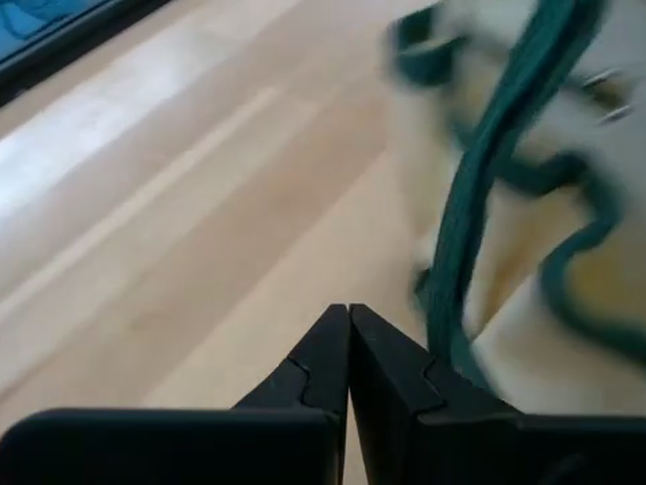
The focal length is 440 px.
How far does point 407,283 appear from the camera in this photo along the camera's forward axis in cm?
18.9

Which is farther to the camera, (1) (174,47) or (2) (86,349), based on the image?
(1) (174,47)

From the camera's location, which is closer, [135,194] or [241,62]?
[135,194]

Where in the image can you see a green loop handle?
(502,175)

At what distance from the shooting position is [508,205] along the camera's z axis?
0.20 metres

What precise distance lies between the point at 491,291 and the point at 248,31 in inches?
9.82

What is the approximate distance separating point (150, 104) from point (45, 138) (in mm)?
68

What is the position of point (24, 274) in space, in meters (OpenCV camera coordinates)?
(-0.147, 0.016, 0.207)

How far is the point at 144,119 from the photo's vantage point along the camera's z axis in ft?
0.87

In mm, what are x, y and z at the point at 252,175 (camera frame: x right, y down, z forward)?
(-38, -36, 232)

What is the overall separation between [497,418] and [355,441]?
12.8cm

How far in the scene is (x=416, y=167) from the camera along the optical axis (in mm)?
225

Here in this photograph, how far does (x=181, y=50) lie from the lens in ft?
1.00

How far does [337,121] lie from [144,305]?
0.469 feet

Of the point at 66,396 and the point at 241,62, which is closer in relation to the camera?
the point at 66,396

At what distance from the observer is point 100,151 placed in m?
0.25

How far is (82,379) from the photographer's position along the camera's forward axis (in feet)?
0.57

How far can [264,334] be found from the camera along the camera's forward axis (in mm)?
180
